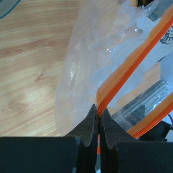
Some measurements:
pixel 161,154 distance from lens ... 1.2 inches
pixel 83,14 vs pixel 24,44 farther ... pixel 83,14
viewer distance to pixel 30,118 ... 13.1 inches
camera range to pixel 22,104 ... 12.4 inches
closer one (pixel 42,26, pixel 59,116) ... pixel 42,26
pixel 42,26 → pixel 83,14 length ... 4.1 inches
